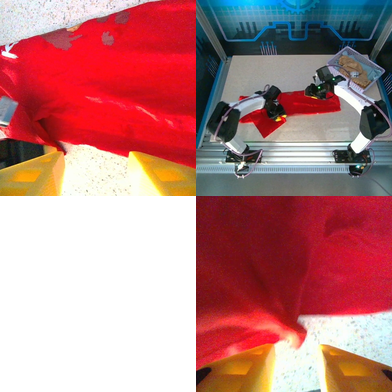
Input: You're looking through the wrist camera. How would you move to aim straight at the red t-shirt @ (126, 81)?
Output: Right by 0.038 meters, up by 0.005 meters.
Input: How far away from the viewer does the red t-shirt @ (126, 81) sit?
Output: 0.197 meters.
